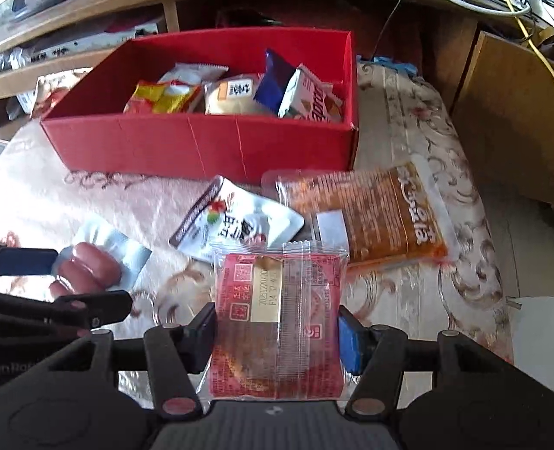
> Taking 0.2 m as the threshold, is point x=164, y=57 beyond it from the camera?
yes
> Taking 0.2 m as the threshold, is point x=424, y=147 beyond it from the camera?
yes
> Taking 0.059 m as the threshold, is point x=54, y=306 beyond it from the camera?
yes
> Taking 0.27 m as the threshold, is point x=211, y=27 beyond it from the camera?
yes
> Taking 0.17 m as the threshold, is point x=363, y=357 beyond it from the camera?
no
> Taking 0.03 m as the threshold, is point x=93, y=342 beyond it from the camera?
yes
